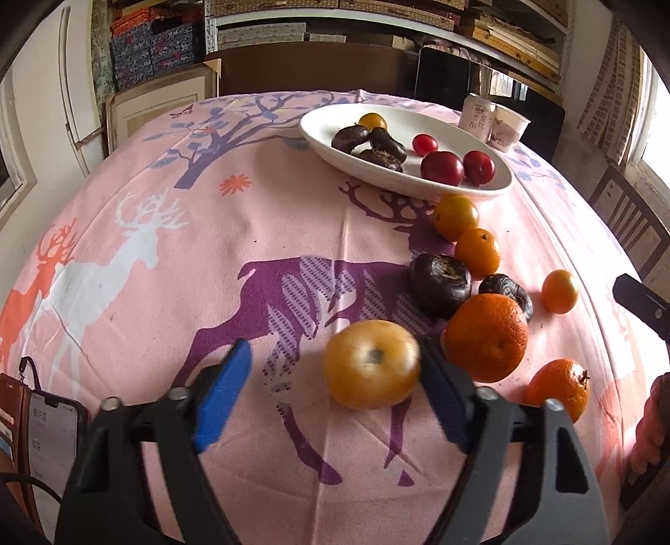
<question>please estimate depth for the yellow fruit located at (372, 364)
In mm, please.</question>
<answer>95 mm</answer>
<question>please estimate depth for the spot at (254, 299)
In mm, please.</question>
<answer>146 mm</answer>
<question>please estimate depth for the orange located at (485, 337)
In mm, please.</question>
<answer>100 mm</answer>
